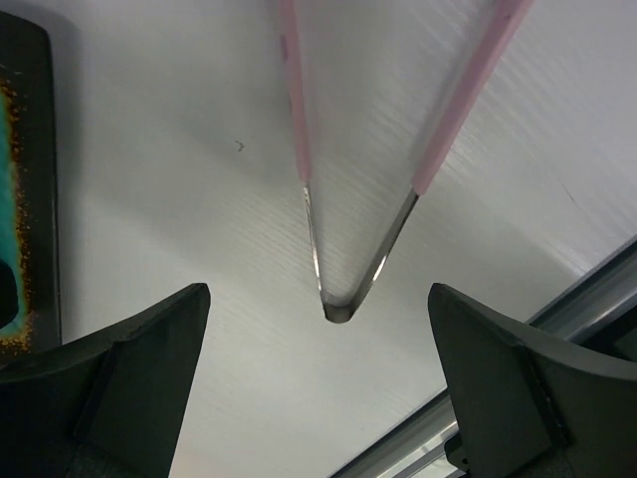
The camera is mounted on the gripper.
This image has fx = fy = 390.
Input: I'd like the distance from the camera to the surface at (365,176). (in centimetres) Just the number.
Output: 19.2
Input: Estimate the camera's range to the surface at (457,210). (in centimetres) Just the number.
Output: 19.8
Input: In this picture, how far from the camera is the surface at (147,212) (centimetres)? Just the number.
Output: 20.5
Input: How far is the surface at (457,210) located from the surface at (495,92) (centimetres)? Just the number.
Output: 5.7
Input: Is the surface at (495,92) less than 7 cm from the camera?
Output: Nope
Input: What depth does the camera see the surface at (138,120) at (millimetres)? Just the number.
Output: 185
